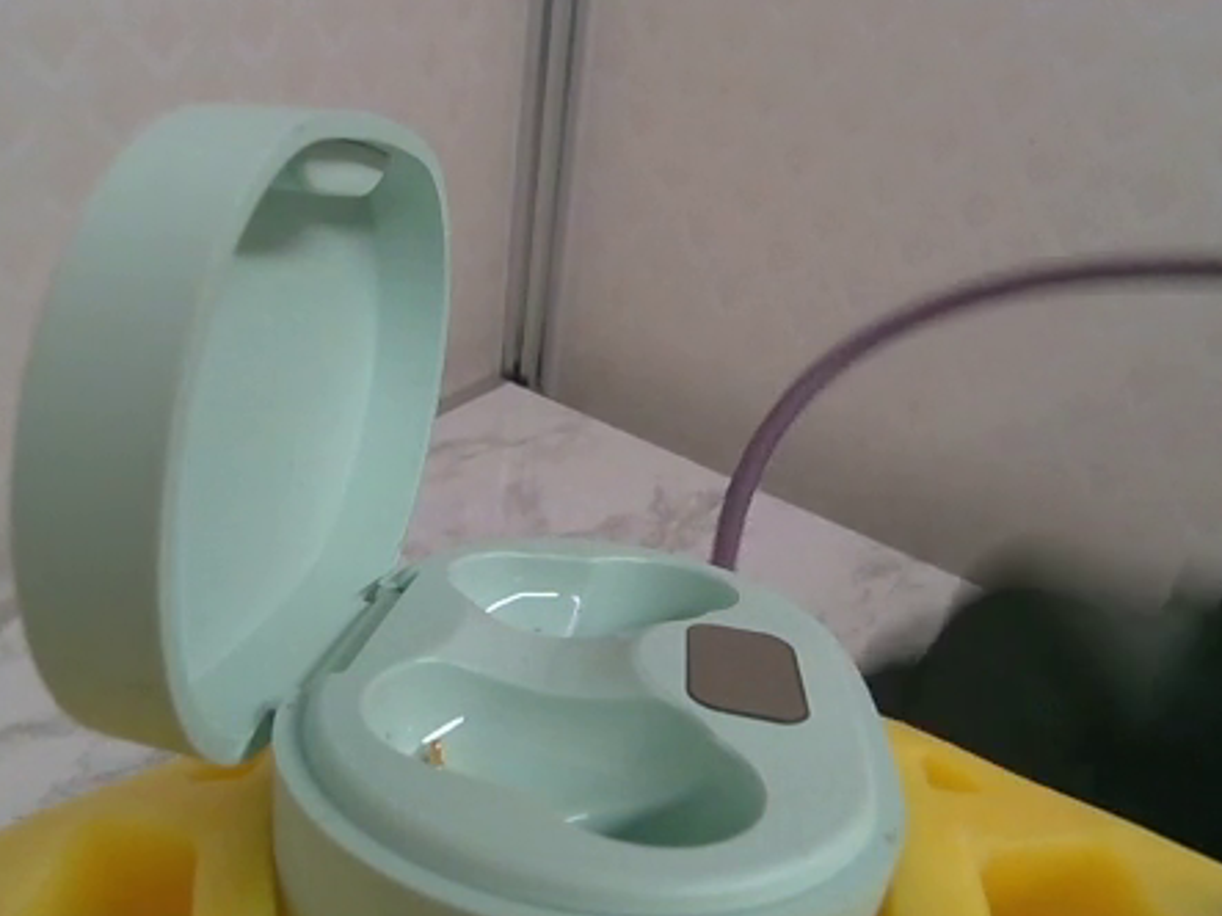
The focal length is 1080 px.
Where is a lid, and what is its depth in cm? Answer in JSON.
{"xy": [172, 517], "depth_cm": 5.5}
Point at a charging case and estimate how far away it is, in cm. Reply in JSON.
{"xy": [519, 691], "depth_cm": 7.2}
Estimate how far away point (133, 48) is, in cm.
56.5
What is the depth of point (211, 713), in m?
0.066
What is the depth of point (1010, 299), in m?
0.721
